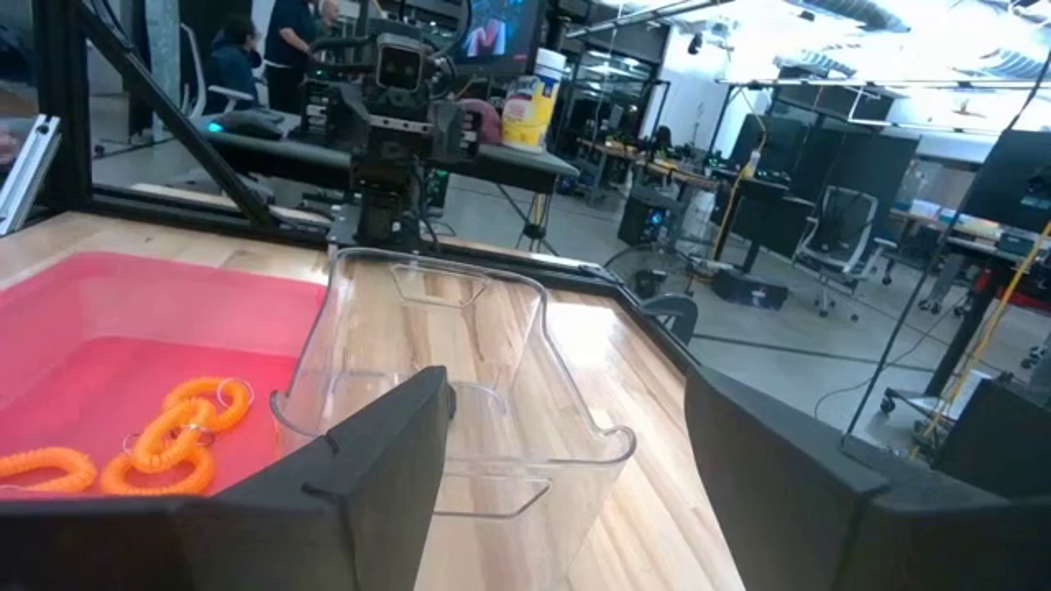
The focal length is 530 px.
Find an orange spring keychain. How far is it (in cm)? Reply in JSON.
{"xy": [155, 453], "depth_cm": 29.8}
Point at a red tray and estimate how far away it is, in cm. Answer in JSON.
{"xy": [125, 325], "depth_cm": 41.4}
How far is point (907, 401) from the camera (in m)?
2.665
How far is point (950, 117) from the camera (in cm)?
443.4
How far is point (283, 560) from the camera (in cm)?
4.5
